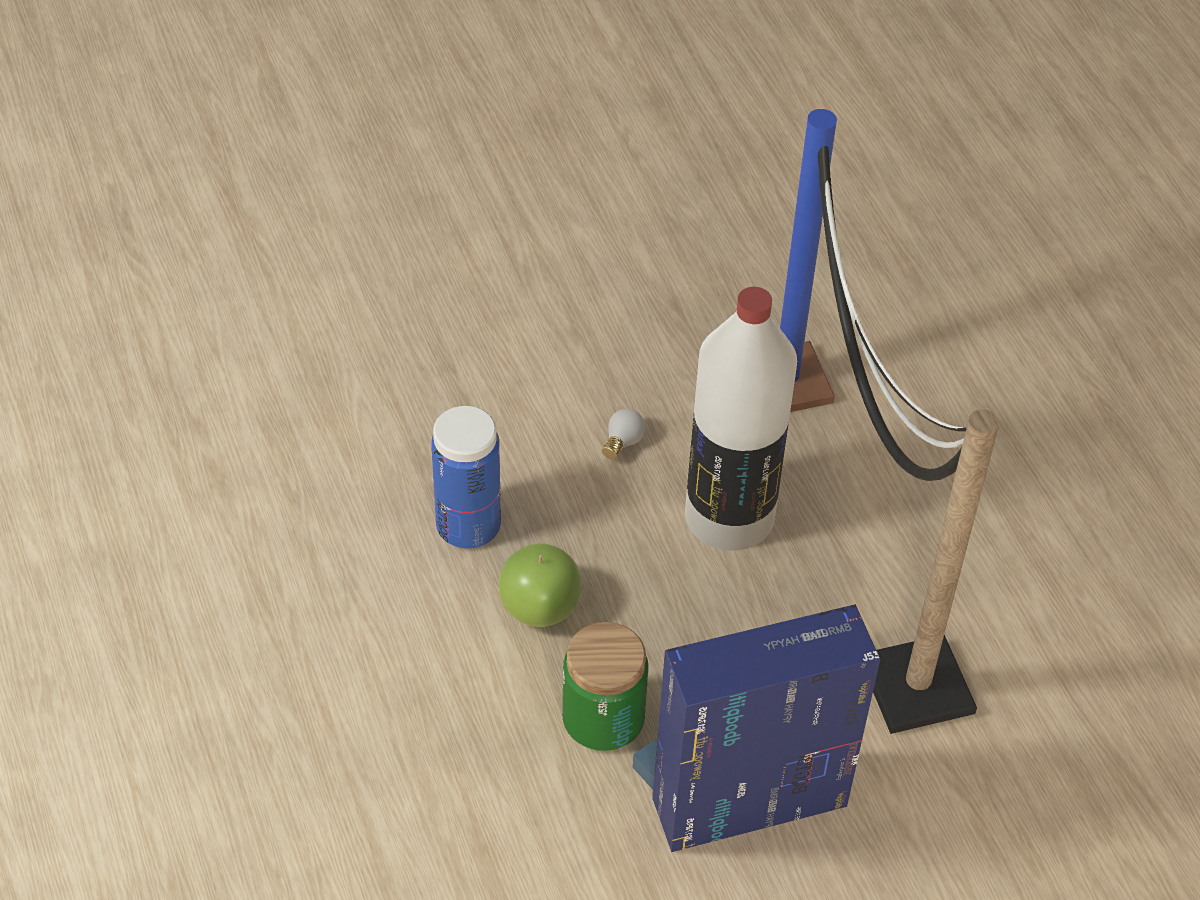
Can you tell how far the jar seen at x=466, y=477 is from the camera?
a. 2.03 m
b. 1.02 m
a. 2.03 m
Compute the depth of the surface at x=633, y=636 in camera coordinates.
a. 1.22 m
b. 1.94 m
b. 1.94 m
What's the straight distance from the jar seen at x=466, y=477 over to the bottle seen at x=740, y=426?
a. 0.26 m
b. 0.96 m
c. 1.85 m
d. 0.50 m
a. 0.26 m
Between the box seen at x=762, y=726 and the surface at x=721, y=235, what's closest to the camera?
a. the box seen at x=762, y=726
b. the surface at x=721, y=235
a. the box seen at x=762, y=726
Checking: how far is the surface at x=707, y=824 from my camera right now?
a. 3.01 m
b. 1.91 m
b. 1.91 m
